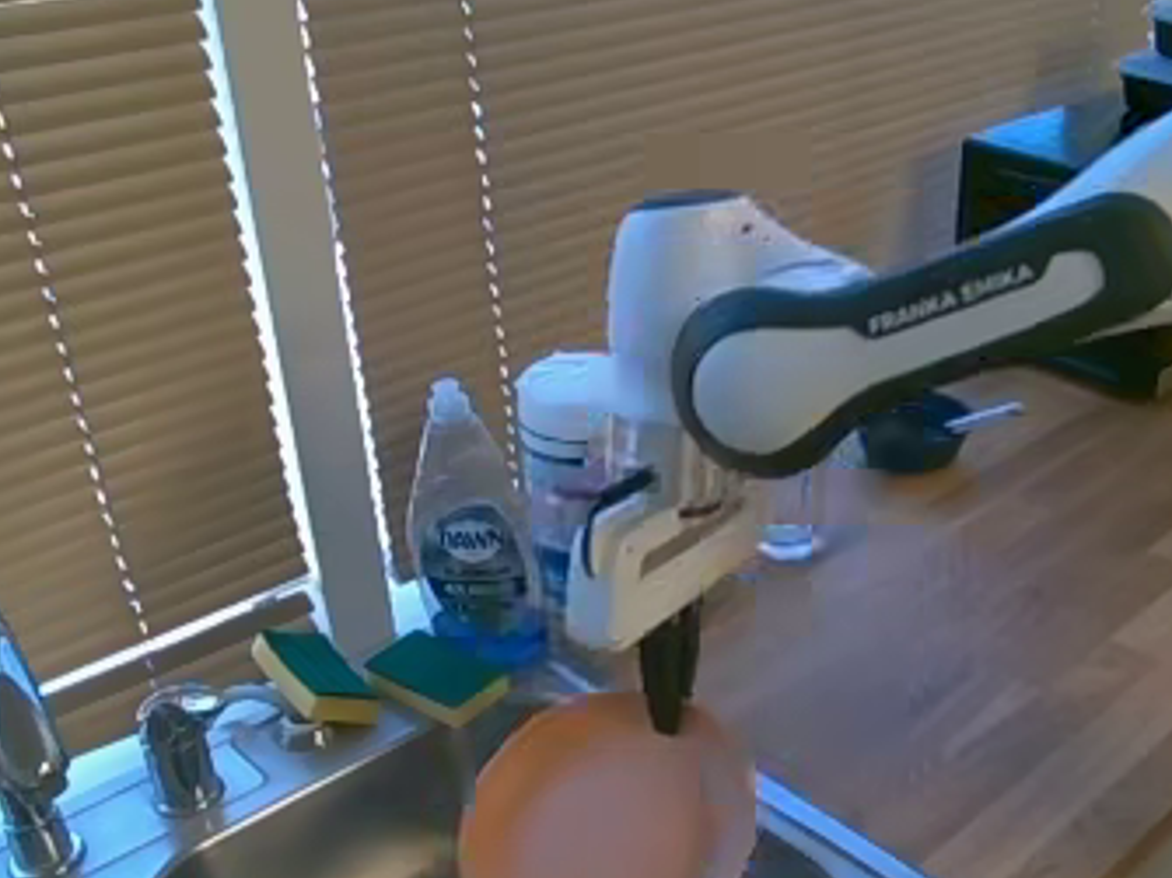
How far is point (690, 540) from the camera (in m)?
0.89
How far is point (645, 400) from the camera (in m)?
0.83
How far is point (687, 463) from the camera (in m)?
0.84
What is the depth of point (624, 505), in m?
0.83
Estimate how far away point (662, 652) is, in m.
0.91
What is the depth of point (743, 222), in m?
0.80
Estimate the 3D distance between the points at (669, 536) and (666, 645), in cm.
8.4
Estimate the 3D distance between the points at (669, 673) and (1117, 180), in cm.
42.1
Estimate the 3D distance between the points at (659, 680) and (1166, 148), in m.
0.46
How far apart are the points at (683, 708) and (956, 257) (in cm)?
38.8
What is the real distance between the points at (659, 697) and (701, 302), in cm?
27.7
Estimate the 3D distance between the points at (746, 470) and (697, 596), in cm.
19.8
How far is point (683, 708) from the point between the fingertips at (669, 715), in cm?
1.3
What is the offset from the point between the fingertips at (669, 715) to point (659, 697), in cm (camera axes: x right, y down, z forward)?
-0.7, -1.4, -1.5
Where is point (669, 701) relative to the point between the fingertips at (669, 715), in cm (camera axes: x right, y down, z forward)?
0.0, -1.2, -1.9
